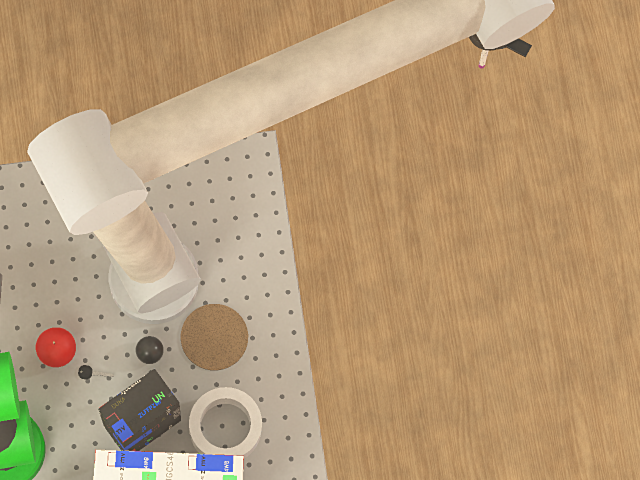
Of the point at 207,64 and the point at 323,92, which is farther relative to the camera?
the point at 207,64

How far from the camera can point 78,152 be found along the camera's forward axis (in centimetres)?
233.0

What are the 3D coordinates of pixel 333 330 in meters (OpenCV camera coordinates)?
(0.026, 0.176, 3.824)

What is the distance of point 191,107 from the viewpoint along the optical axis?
7.807ft

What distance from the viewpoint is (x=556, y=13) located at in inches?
158.14

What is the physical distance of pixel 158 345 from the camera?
9.804 feet

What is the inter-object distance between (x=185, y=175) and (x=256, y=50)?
91.3cm

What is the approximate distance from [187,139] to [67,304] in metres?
0.734

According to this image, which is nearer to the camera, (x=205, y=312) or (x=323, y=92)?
(x=323, y=92)

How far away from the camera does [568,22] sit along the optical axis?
401.3 centimetres

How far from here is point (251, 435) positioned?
295.0cm

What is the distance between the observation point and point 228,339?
3030mm

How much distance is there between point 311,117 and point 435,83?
26.1 cm

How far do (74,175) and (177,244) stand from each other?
23.85 inches

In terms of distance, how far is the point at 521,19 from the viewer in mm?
2494

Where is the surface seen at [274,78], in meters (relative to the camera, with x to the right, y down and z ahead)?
(-0.056, -0.197, 2.406)

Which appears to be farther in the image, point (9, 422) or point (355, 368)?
point (355, 368)

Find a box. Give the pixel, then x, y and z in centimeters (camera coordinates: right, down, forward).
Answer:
(141,412), at (-25.7, 24.8, 283.6)
